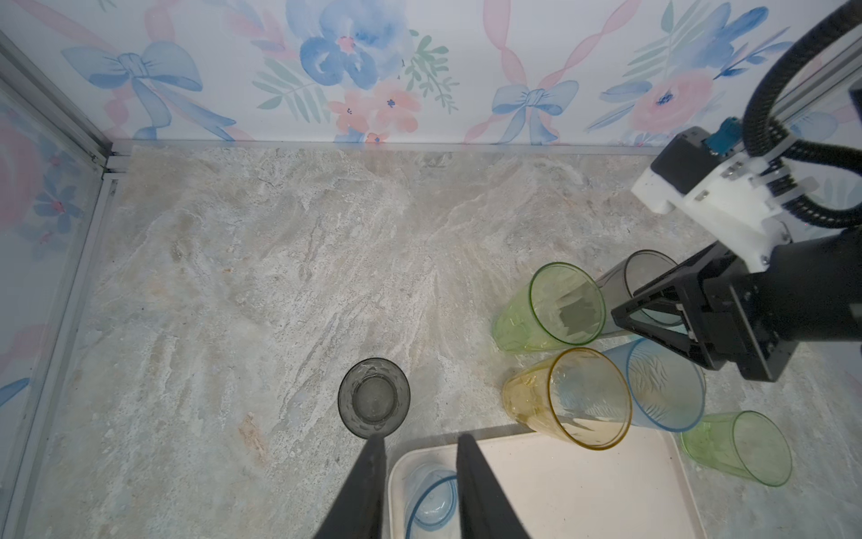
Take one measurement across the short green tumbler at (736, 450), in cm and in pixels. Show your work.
Real size: about 7.3 cm
Opposite edges: (729, 473), (749, 411)
Size in pixels = sqrt((749 - 729)^2 + (473 - 411)^2) = 65 px
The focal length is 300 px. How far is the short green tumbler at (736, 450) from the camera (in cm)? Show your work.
Depth = focal length * real size / size in pixels = 300 * 7.3 / 65 = 33.7 cm
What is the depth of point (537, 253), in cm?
49.0
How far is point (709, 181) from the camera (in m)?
0.195
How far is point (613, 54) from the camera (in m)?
0.460
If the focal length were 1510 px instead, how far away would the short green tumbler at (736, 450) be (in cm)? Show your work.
Depth = focal length * real size / size in pixels = 1510 * 7.3 / 65 = 169.6 cm
